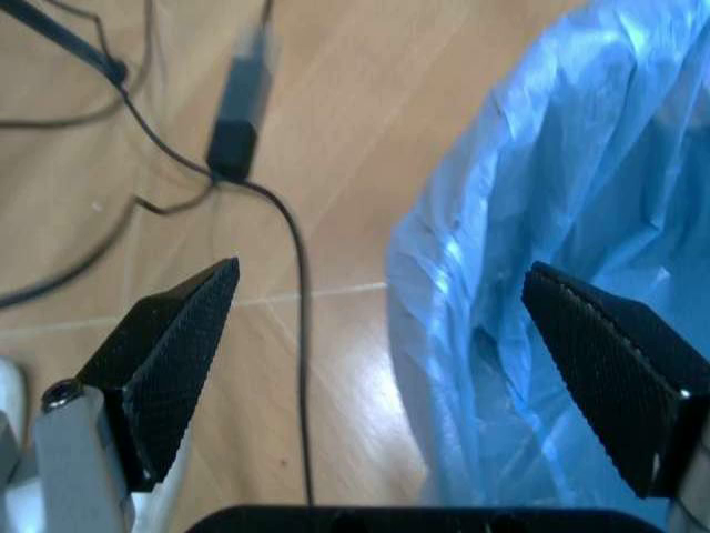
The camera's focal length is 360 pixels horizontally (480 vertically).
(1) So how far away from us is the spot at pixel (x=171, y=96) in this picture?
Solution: 54.4 centimeters.
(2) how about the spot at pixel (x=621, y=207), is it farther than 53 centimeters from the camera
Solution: Nope.
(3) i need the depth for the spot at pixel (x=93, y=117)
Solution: 57.2 centimeters.
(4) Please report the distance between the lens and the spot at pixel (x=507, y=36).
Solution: 44.7 centimeters.
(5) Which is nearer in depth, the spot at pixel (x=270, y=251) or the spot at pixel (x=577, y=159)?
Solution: The spot at pixel (x=577, y=159).
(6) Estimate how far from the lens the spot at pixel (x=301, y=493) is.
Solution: 36.6 centimeters.
